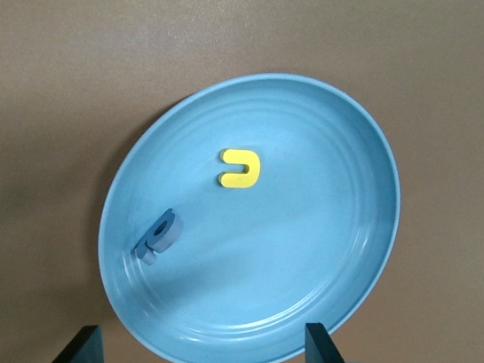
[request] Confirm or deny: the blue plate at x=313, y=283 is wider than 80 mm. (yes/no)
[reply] yes
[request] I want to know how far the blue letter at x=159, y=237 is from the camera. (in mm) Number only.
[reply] 195
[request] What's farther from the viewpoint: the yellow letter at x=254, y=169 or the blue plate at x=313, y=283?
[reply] blue plate
